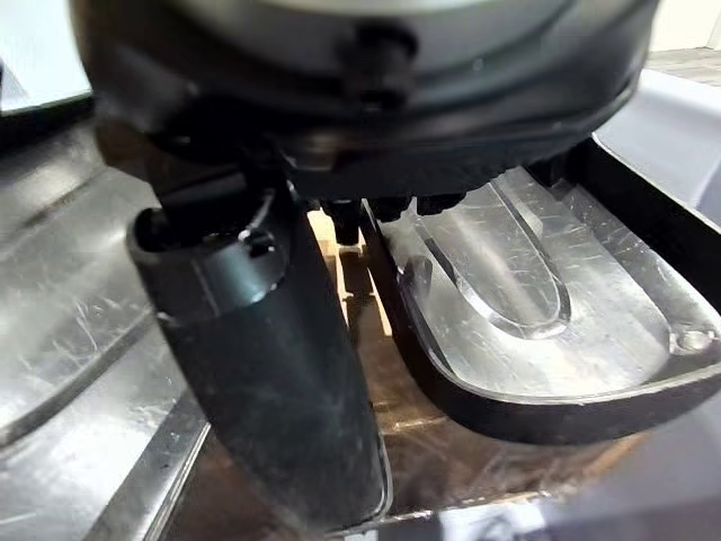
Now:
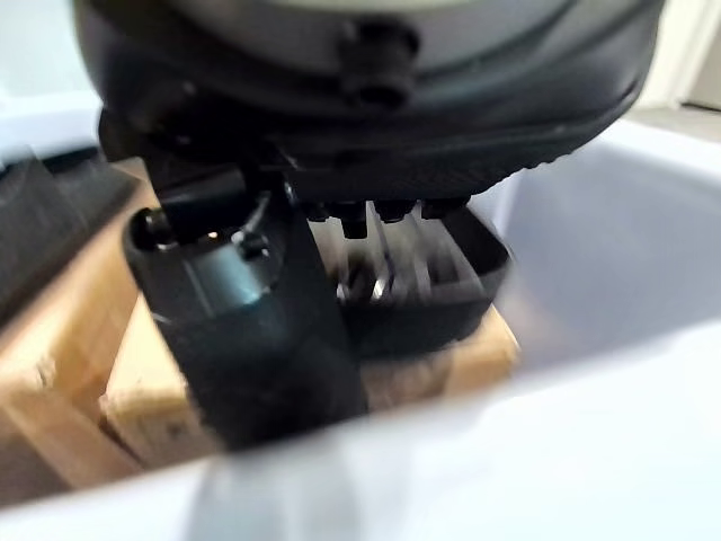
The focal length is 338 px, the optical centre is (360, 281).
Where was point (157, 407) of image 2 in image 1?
hidden
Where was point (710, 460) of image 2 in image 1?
out of view
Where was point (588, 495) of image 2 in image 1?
out of view
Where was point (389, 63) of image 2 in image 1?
on the gripper
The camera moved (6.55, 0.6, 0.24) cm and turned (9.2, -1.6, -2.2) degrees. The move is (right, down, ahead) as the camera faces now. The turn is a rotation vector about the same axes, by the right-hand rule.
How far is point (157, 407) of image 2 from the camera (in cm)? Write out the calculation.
Match in image 1: hidden, so can't triangulate
Depth ~ 12.3 cm
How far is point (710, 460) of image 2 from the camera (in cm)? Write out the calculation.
Match in image 1: out of view, so can't triangulate
Depth ~ 7.2 cm
